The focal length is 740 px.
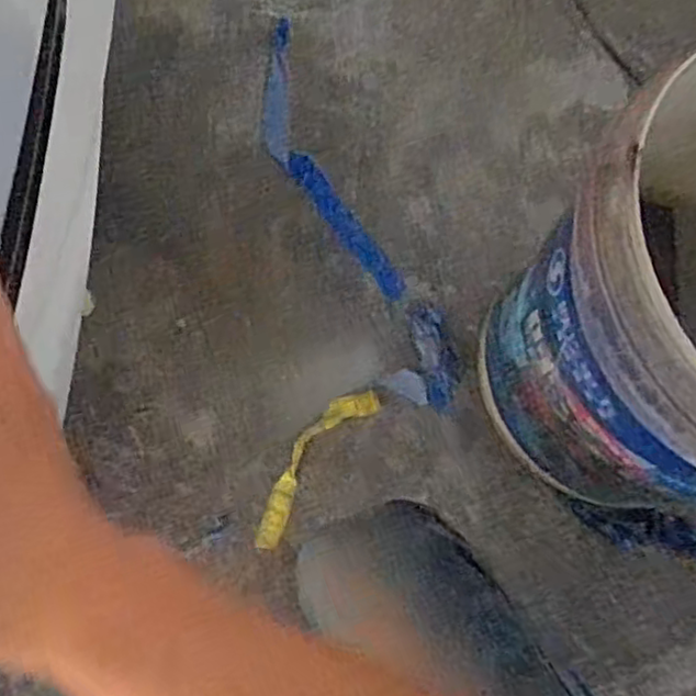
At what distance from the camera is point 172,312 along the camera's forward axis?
74.3 centimetres

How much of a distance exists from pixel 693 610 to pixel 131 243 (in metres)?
0.659

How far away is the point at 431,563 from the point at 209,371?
317mm

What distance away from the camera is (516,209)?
0.803 metres

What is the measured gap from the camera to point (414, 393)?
2.451ft

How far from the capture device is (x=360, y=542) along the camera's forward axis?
20.86 inches

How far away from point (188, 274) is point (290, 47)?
1.006ft

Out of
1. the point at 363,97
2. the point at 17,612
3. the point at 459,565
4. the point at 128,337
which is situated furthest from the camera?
the point at 363,97

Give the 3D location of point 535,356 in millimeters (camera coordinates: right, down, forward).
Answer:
(150, 6, 604)

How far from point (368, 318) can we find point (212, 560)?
28.0cm

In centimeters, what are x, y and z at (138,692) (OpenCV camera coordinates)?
(-6.7, 10.9, 23.9)

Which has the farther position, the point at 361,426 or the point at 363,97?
the point at 363,97

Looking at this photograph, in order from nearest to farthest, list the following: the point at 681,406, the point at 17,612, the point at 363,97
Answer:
the point at 17,612 < the point at 681,406 < the point at 363,97

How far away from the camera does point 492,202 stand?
0.808m

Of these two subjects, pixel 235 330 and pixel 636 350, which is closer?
pixel 636 350

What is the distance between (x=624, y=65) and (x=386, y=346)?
45.9cm

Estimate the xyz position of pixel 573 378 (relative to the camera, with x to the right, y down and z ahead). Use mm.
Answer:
(163, 21, 549)

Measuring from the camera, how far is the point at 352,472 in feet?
2.352

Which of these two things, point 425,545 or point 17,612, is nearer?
point 17,612

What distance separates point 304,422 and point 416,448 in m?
0.112

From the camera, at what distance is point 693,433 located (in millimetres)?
431

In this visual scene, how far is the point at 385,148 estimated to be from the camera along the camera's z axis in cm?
81.6

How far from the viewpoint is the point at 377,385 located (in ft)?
2.448
